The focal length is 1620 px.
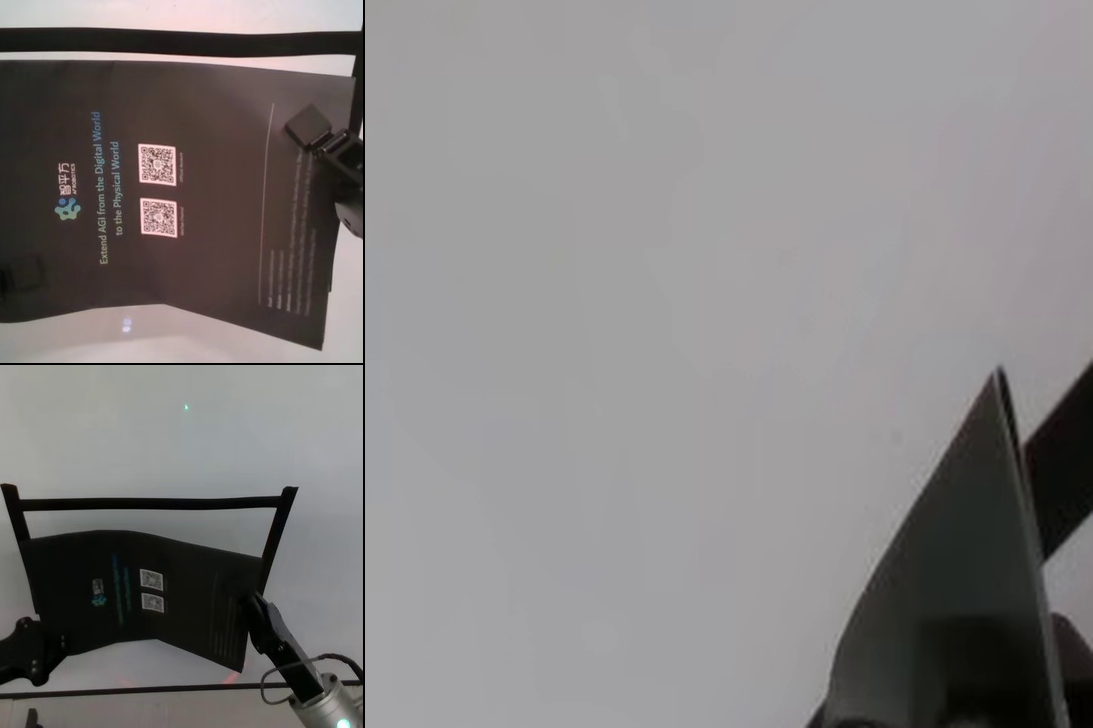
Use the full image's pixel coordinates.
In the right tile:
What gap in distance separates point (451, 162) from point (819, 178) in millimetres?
130

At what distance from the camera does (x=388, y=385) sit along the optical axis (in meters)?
0.457

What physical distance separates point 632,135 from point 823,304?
0.060 m

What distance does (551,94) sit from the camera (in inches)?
13.99

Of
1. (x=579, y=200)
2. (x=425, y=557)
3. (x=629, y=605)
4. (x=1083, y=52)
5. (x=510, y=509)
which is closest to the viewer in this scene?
(x=1083, y=52)

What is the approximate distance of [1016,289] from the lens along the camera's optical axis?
271 millimetres

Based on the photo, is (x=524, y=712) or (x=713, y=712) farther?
(x=524, y=712)

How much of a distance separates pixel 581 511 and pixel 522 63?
109 millimetres

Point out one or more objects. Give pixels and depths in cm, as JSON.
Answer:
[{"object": "poster", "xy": [752, 403], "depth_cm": 33.2}]

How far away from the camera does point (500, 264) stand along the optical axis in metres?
0.392

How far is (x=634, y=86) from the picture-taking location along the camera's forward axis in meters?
0.333

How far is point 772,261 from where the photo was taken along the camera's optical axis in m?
0.315

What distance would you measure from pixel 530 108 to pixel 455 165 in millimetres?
39

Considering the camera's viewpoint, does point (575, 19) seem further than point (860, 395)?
Yes

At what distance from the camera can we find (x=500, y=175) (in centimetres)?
38.1

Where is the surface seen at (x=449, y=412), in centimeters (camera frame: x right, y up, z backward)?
(-7.5, -1.3, -43.3)

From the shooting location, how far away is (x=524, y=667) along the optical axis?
1.445 ft

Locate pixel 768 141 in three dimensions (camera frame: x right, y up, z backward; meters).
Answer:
(0.007, 0.042, -0.306)
